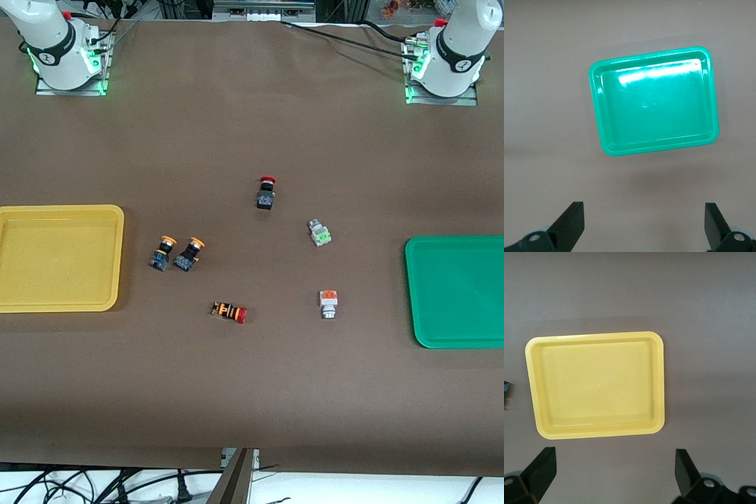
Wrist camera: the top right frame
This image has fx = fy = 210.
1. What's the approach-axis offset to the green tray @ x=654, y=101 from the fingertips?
approx. 42.9 centimeters
